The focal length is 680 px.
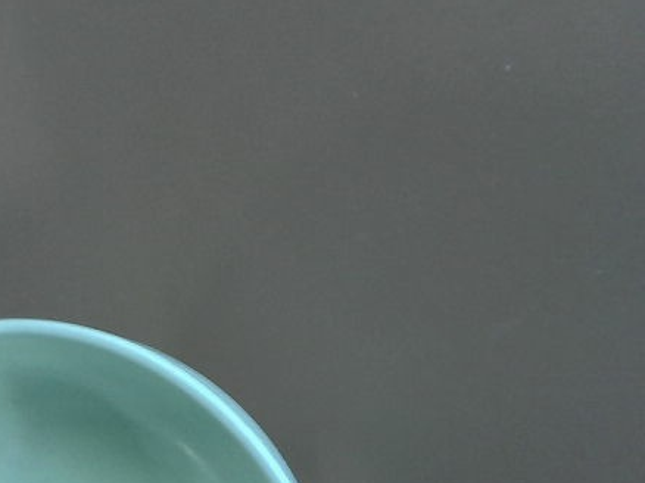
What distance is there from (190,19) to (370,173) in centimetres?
7.7

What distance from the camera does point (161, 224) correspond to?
21.8cm

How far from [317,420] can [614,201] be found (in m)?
0.104

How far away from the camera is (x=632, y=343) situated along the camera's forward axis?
18.8 centimetres

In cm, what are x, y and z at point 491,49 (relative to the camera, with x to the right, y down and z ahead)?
(4.7, -5.4, 19.6)

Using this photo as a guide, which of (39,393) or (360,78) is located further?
(360,78)

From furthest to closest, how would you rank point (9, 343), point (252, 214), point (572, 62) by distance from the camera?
point (252, 214)
point (572, 62)
point (9, 343)

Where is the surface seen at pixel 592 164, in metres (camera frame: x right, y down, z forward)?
(0.073, -0.021, 0.190)

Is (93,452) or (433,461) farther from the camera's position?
(433,461)

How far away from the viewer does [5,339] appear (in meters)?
0.168

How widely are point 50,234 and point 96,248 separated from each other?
0.060 ft

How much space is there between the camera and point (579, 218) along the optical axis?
7.52 inches

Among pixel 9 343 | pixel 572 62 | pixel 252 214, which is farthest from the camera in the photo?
pixel 252 214

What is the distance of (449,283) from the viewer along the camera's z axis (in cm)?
19.8

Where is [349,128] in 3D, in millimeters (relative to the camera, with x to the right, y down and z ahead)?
(8, -34, 205)

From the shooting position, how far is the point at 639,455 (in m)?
0.187

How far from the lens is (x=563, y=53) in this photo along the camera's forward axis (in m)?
0.192

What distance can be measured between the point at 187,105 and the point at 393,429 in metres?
0.119

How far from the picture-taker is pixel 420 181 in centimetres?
20.0

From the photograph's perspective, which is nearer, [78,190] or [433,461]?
[433,461]

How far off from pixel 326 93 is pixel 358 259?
0.051 meters

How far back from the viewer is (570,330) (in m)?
0.191

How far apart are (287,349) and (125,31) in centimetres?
11.7
